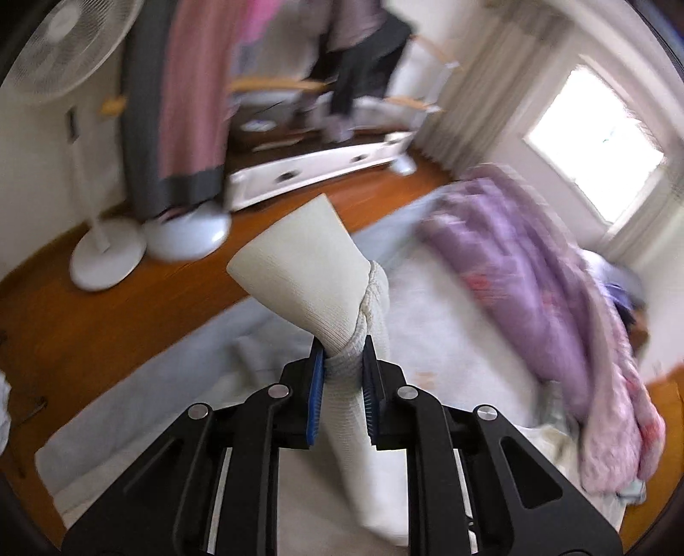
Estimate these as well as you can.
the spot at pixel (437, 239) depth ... 57.8 cm
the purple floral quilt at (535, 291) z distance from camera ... 54.3 cm
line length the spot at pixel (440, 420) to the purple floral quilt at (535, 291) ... 67.7 cm
